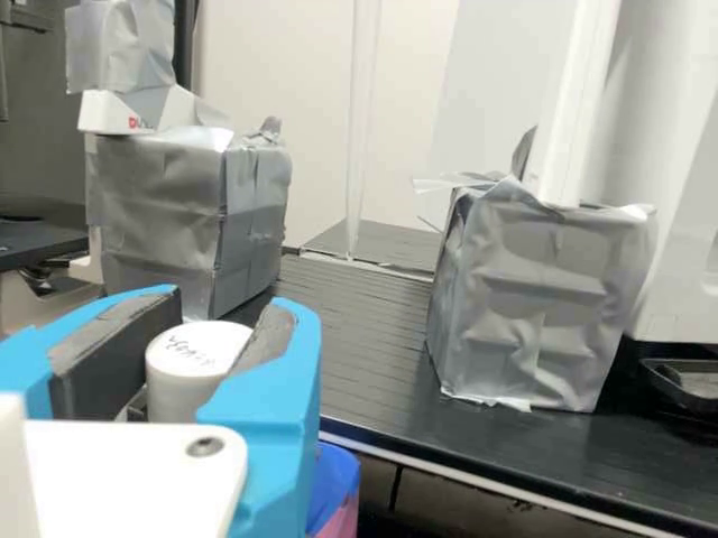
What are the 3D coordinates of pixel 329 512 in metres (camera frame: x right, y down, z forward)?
(-0.013, 0.097, 0.195)

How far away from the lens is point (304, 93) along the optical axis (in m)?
1.155

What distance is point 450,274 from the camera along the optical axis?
27.9cm

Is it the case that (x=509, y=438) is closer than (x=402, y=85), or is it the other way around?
(x=509, y=438)

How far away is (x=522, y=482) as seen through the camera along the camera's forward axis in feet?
0.712

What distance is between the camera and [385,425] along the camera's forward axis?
238 mm

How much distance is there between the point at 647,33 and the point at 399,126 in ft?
2.807

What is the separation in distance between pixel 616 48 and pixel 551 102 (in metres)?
0.098

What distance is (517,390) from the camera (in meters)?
0.272

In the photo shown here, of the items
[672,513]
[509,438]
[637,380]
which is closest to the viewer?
[672,513]

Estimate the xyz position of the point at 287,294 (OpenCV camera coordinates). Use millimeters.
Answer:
(-61, 21, 393)

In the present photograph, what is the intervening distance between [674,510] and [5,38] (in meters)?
1.127

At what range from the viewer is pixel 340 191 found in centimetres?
118.7

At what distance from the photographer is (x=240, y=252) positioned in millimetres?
333

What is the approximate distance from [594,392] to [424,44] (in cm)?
96.3

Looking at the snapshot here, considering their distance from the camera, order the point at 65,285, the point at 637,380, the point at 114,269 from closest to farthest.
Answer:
1. the point at 637,380
2. the point at 114,269
3. the point at 65,285

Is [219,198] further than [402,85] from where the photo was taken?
No

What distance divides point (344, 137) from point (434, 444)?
3.305 feet

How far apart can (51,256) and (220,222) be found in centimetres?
14.9

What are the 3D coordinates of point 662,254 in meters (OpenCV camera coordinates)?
(0.161, -0.007, 0.266)

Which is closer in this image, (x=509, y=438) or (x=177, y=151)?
(x=509, y=438)

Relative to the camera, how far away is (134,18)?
28.9 cm

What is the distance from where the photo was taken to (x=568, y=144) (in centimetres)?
24.0
